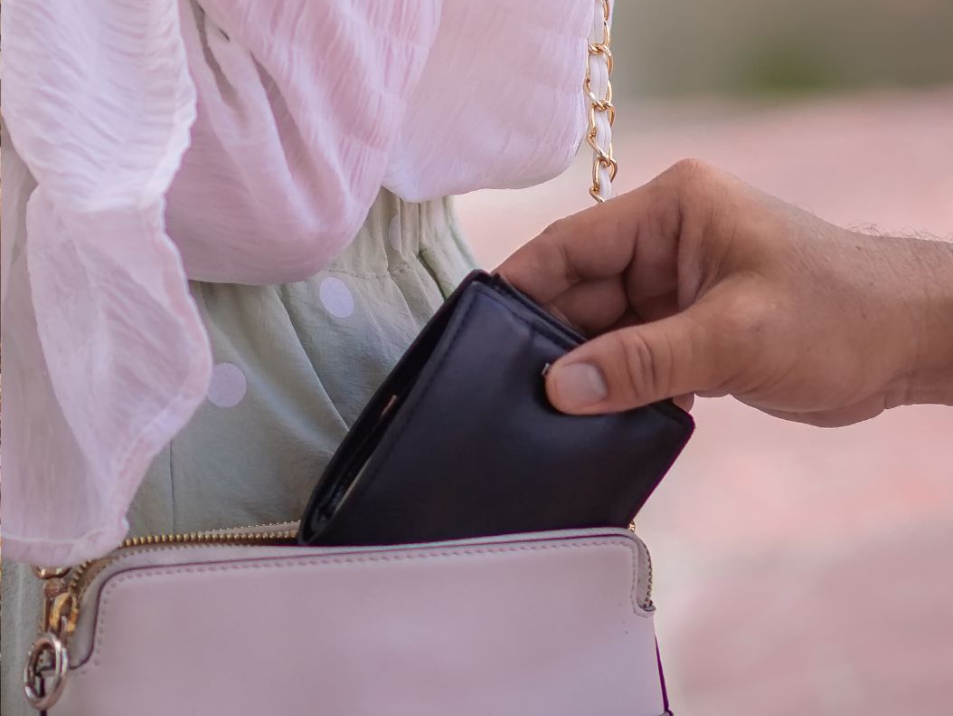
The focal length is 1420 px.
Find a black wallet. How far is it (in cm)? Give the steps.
Location: (487, 437)
Edges: (327, 466), (679, 407)
Size in pixels = √((679 − 327)² + (466 − 407)²) = 357 px
True size ≈ 13.0 cm
Depth = focal length × true size / size in pixels = 1420 × 13.0 / 357 = 51.7 cm
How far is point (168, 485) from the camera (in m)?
0.49
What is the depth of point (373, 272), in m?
0.57
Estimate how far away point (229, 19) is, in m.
0.44
